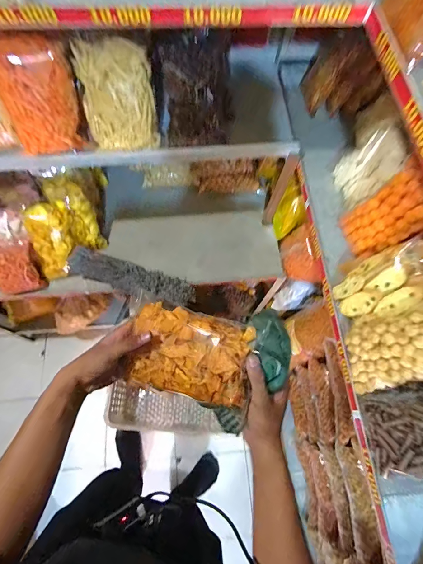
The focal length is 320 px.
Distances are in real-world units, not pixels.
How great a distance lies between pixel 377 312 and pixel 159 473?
111.0 cm

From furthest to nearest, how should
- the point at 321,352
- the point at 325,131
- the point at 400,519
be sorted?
the point at 321,352, the point at 325,131, the point at 400,519

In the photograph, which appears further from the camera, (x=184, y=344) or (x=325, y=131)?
(x=325, y=131)

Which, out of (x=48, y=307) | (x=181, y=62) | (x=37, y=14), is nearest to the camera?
(x=37, y=14)

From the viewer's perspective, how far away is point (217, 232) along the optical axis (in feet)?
3.74

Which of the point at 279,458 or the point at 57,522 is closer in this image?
the point at 279,458

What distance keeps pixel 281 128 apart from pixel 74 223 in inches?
25.41

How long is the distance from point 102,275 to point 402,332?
29.61 inches

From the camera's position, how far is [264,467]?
1.398 ft

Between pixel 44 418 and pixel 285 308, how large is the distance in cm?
86.5

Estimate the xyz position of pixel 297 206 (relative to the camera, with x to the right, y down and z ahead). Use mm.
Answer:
(258, -228, 964)

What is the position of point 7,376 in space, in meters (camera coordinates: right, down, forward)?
(-0.895, 0.415, 1.401)

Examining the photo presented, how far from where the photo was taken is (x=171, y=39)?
0.67 m

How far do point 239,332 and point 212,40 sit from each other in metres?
0.63

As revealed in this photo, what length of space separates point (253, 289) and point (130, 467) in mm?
861

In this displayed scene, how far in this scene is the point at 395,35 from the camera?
1.465ft

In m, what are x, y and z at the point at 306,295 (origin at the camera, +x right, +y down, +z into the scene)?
(0.320, 0.045, 1.080)

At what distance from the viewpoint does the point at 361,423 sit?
0.59 metres

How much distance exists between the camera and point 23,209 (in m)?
0.95

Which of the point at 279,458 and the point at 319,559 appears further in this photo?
the point at 319,559

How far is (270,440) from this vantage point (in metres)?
0.42

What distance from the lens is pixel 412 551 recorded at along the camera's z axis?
52.3 cm

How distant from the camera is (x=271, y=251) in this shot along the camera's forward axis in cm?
110.5
